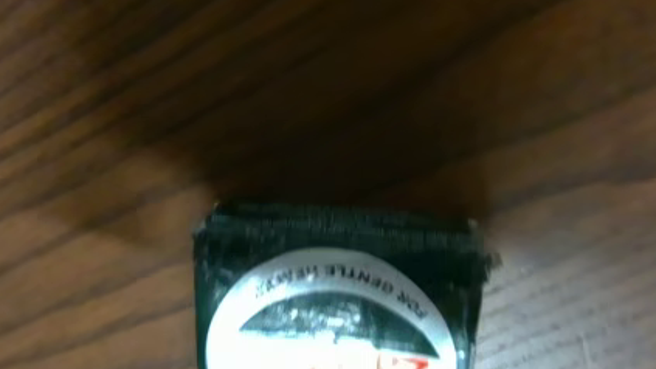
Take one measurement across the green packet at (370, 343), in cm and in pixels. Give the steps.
True size ~ 6.0 cm
Opposite edges: (196, 327), (471, 353)
Size in pixels = sqrt((471 - 196)**2 + (353 - 327)**2) = 276 px
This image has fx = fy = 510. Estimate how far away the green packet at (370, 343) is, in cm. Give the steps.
Depth = focal length * true size / size in pixels = 510 * 6.0 / 276 = 11.1 cm
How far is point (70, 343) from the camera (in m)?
0.146
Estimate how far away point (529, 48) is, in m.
0.112
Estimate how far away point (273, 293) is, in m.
0.108
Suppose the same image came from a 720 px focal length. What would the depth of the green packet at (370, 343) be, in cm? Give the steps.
Depth = focal length * true size / size in pixels = 720 * 6.0 / 276 = 15.7 cm
